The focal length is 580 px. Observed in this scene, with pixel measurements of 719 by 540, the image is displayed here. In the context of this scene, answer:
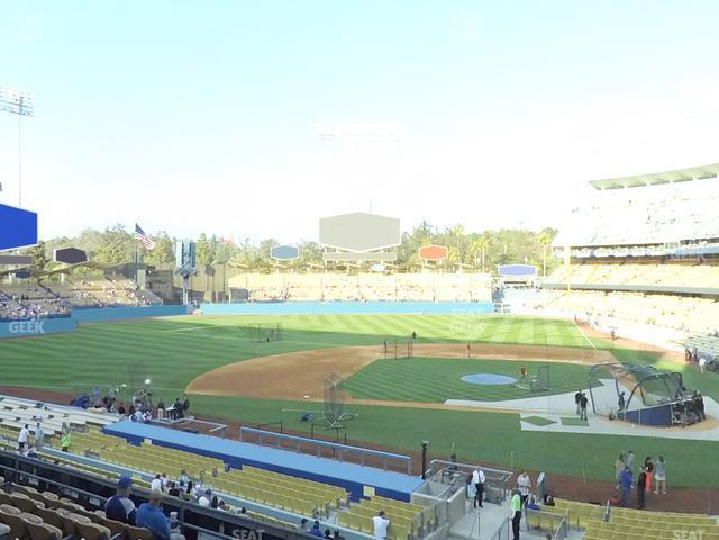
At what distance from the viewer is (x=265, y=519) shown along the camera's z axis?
1092 cm

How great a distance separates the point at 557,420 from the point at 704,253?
47.0 m

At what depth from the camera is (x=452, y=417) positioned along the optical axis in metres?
24.4

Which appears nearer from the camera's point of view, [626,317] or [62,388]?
[62,388]

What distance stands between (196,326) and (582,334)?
37.4m

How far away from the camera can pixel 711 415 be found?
2441cm

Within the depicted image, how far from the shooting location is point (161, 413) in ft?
73.4

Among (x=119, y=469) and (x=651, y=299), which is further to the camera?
(x=651, y=299)

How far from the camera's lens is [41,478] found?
33.2 feet

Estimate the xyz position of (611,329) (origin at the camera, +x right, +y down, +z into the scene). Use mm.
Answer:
(22080, 5163, 51125)

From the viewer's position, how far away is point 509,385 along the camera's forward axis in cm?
3119

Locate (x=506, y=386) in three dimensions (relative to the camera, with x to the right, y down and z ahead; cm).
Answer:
(776, 615, 3089)

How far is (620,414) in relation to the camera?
23.8 meters

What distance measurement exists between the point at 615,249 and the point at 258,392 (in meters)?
61.8

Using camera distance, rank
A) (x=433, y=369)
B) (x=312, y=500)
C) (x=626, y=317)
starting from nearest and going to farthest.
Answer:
(x=312, y=500)
(x=433, y=369)
(x=626, y=317)

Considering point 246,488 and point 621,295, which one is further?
point 621,295

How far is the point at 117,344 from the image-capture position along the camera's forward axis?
147ft

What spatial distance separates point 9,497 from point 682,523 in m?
12.1

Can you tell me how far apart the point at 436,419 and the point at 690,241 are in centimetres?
5289

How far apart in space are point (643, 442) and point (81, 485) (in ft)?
60.4

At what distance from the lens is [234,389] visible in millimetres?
29875

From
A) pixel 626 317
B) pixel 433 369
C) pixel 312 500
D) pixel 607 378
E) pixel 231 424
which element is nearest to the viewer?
pixel 312 500

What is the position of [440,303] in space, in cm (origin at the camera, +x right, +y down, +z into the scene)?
(1111, 452, 7962)
